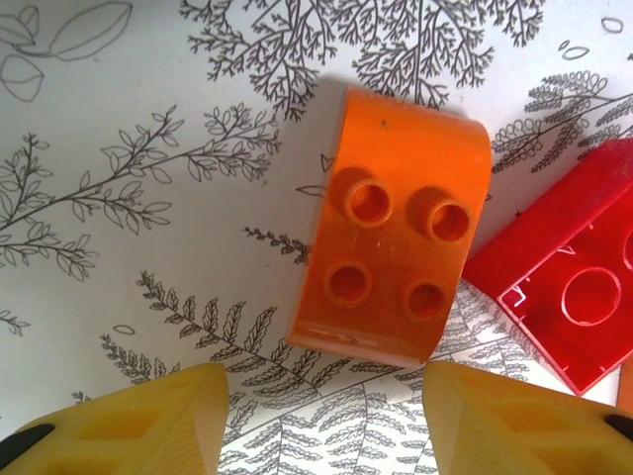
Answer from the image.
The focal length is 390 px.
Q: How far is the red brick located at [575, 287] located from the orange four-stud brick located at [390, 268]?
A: 1.5 in
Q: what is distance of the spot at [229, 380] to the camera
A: 4.0 in
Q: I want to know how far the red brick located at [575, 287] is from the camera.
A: 3.1 in
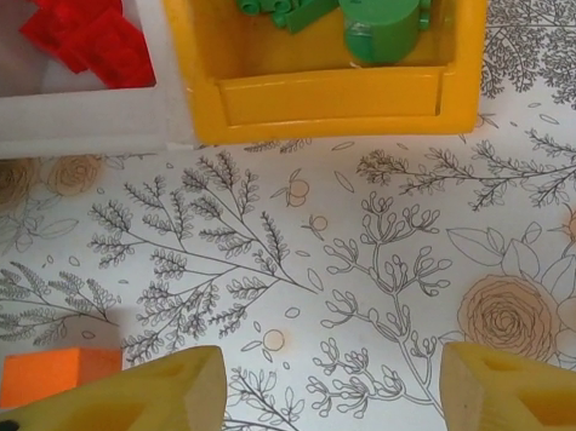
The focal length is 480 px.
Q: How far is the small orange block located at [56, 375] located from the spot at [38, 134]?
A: 4.1 in
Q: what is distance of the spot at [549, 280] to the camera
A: 7.5 in
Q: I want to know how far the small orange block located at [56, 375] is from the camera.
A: 7.5 in
